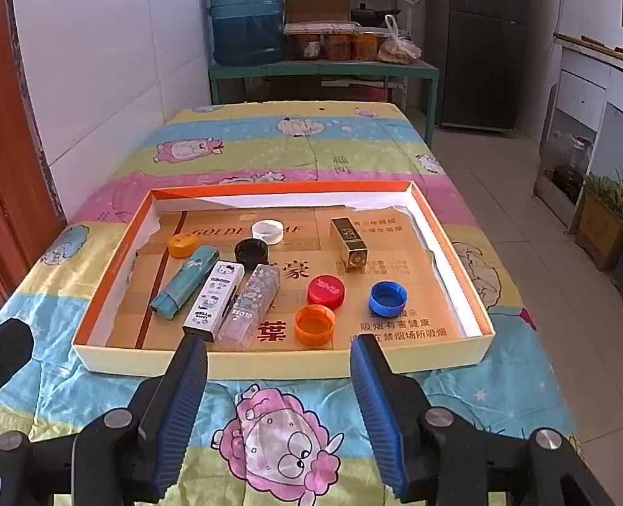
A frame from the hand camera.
(1) How far apart are the teal lighter at (184, 288) and the gold box at (349, 244) in real space, point to point?
A: 8 cm B: 15 cm
Solution: B
(2) How far apart are the shallow orange-rimmed cardboard tray at (450, 256) and the white Hello Kitty lighter at (216, 299) in real space, point to point?
A: 48 cm B: 75 cm C: 20 cm D: 31 cm
Solution: C
(3) How far apart are the fridge at (479, 17) and the spot at pixel (284, 217) in real space, point to point?
A: 130 cm B: 217 cm
Solution: B
(4) How far apart are the spot at pixel (411, 115) and the spot at pixel (485, 245) in real space, point to point?
A: 215 cm B: 120 cm C: 385 cm
Solution: A
(5) How far apart are the spot at pixel (334, 58) and the spot at pixel (443, 337) in real space, point to point?
A: 122 cm B: 57 cm C: 263 cm
Solution: A
